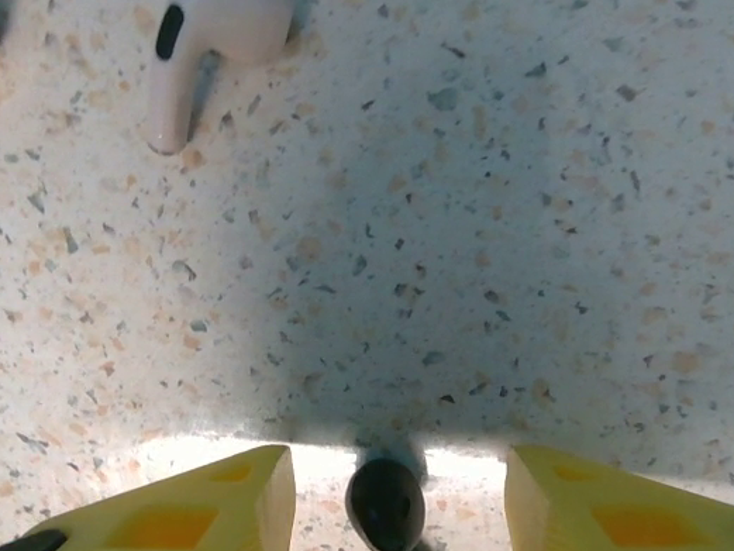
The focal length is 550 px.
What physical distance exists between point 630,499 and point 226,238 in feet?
0.24

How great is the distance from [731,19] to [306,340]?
0.273 feet

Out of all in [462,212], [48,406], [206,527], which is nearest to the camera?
[206,527]

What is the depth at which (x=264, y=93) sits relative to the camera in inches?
3.51

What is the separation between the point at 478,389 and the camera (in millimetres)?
96

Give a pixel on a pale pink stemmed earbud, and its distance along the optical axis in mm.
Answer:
[206,23], 76 mm

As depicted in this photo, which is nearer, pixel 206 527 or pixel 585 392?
pixel 206 527

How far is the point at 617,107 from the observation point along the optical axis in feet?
0.27

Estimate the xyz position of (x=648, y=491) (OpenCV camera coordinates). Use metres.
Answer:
(0.037, 0.028, 0.071)

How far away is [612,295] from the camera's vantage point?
0.291 ft

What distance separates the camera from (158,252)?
0.10m

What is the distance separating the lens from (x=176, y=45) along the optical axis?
7.6 centimetres

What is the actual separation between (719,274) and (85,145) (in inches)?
4.23

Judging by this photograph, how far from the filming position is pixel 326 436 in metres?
0.10

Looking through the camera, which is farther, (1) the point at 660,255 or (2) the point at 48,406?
(2) the point at 48,406

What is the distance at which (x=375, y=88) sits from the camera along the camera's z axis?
86 mm

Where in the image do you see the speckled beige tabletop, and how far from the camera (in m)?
(572, 206), 0.086 m

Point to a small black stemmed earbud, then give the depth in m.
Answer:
[386,502], 0.093 m

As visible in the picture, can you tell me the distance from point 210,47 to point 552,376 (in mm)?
76

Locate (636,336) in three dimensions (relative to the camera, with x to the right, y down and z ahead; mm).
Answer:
(45, 10, 90)
